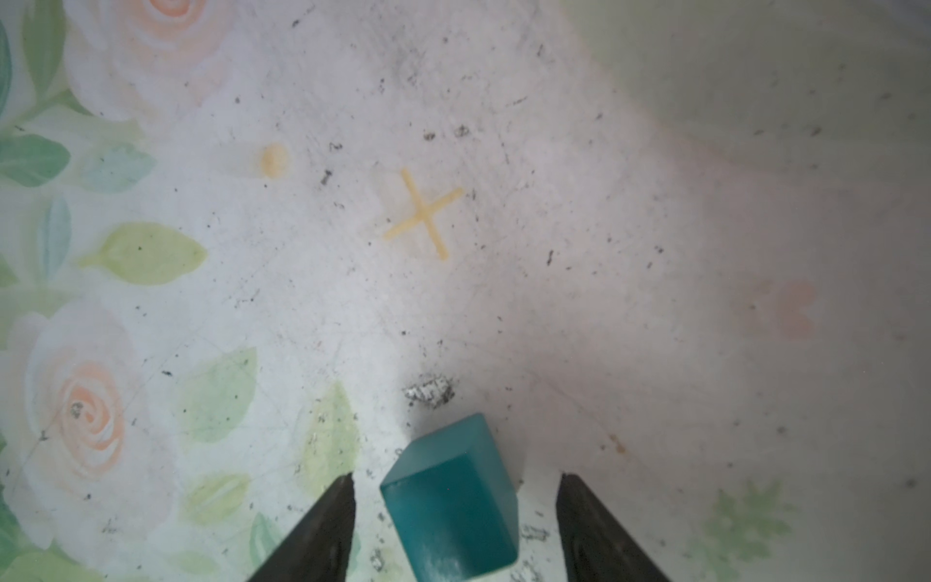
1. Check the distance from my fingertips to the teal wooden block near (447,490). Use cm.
Around 0.6 cm.
